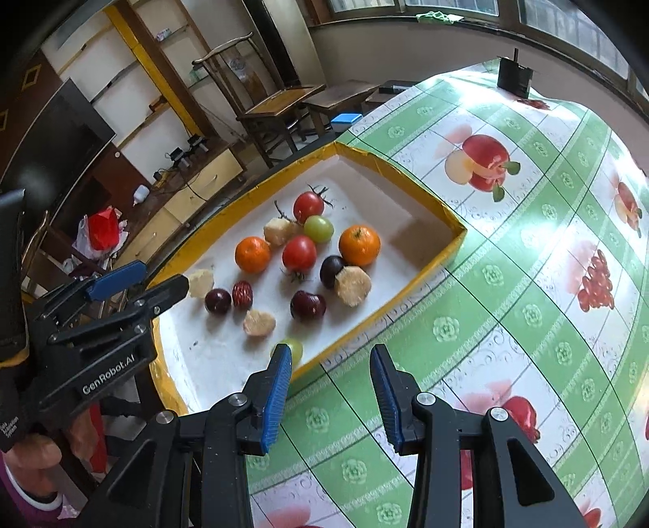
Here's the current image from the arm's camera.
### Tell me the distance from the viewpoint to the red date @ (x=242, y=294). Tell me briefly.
Somewhere near 0.227 m.

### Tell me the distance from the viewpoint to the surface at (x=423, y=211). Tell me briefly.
Somewhere near 0.206 m.

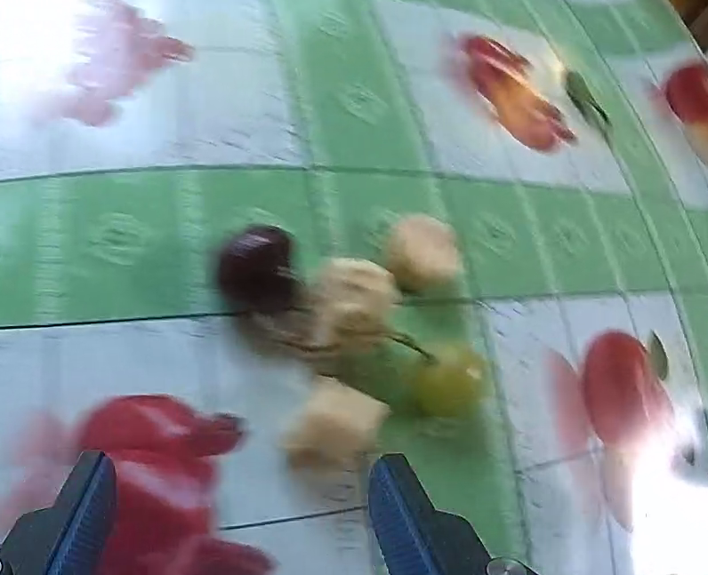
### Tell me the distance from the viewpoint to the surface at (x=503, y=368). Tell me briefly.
Somewhere near 0.206 m.

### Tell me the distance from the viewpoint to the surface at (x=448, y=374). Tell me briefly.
Somewhere near 0.170 m.

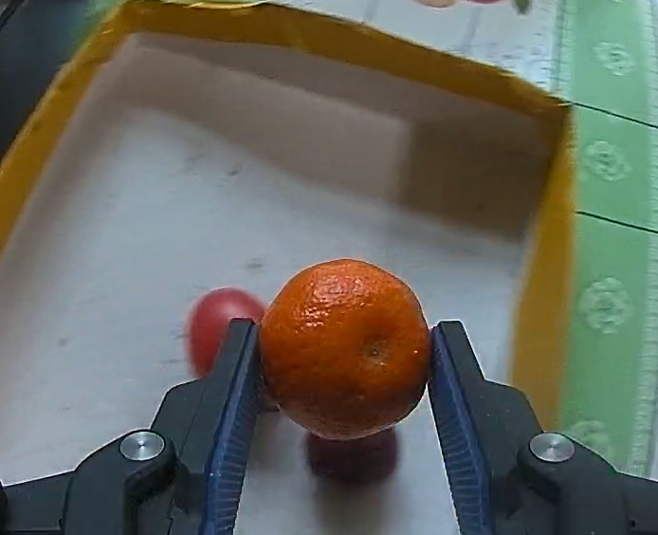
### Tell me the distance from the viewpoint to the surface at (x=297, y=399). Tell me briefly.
Somewhere near 0.110 m.

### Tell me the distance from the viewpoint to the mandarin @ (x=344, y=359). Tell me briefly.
Somewhere near 0.106 m.

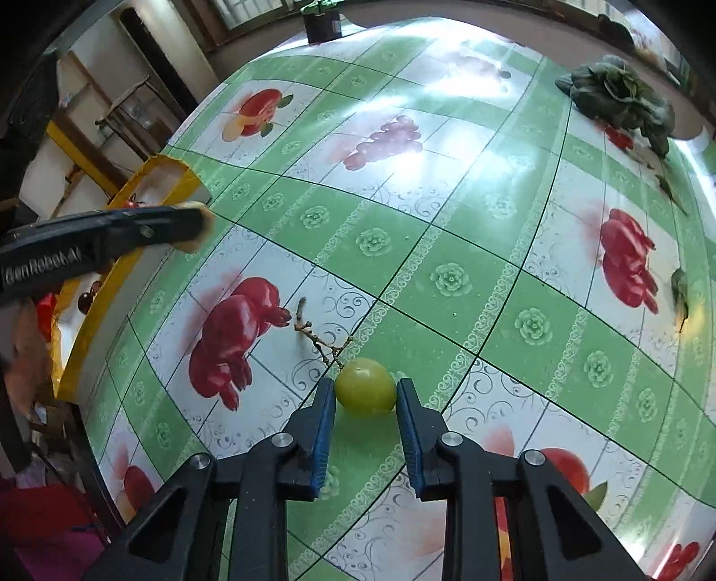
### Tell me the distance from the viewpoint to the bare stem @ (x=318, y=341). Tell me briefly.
Somewhere near 0.150 m.

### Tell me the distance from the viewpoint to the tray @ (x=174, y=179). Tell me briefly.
Somewhere near 0.259 m.

